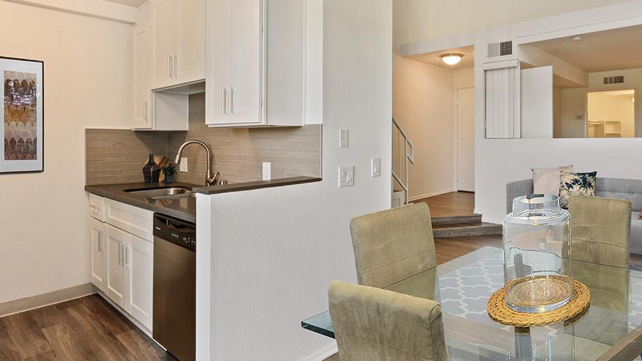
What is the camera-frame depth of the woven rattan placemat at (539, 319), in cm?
142.7
